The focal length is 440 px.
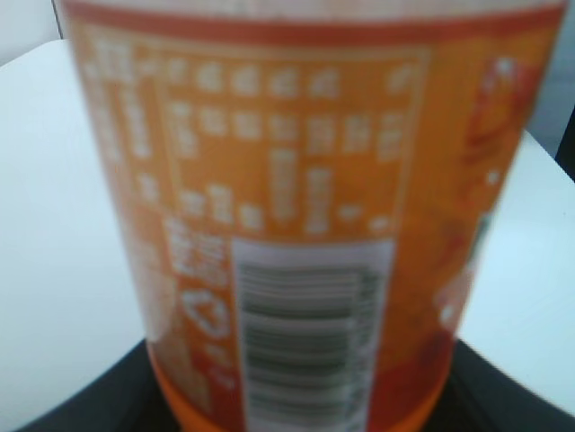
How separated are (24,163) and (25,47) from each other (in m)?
0.287

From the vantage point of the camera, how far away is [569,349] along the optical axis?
0.656 ft

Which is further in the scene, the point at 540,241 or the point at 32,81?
the point at 32,81

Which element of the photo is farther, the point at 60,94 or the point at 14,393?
the point at 60,94

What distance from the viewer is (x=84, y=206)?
0.286 m

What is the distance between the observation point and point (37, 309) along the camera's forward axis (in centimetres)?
21.8

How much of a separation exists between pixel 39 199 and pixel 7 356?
0.125 meters

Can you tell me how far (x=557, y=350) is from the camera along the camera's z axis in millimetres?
199

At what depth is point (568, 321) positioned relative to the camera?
21.4cm

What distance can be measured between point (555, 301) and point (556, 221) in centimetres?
7.4

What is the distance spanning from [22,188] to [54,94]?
0.163 metres

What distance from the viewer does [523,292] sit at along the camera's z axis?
22.8cm

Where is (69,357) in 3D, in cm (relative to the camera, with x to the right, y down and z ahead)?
(-9.5, 6.8, 19.6)

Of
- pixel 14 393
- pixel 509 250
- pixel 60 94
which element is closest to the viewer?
pixel 14 393

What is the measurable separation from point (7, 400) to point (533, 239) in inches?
10.93

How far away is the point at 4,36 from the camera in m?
0.501

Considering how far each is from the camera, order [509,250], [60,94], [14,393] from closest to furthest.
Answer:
[14,393]
[509,250]
[60,94]

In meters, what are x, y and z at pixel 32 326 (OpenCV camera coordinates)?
(-0.119, 0.058, 0.209)

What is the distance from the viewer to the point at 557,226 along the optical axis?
27.5cm

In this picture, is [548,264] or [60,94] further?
[60,94]

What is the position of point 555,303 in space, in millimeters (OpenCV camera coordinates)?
(134, 51, 224)

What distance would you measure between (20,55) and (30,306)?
42.6 cm

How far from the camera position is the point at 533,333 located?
0.680 feet
